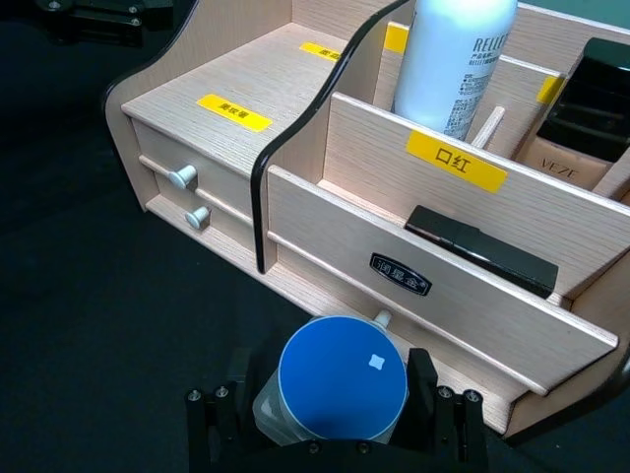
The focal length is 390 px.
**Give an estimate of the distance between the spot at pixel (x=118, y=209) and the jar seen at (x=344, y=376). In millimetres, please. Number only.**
216

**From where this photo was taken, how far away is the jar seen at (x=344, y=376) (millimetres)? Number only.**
160

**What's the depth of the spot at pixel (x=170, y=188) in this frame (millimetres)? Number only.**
270

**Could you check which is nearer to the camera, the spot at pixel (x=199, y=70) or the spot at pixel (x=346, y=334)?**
spot at pixel (x=346, y=334)

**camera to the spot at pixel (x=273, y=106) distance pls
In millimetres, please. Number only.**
238

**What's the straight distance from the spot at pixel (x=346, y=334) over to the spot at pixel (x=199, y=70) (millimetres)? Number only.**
202

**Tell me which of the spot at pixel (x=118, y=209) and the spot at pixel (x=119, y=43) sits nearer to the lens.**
spot at pixel (x=119, y=43)

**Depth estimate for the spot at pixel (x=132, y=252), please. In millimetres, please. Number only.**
260

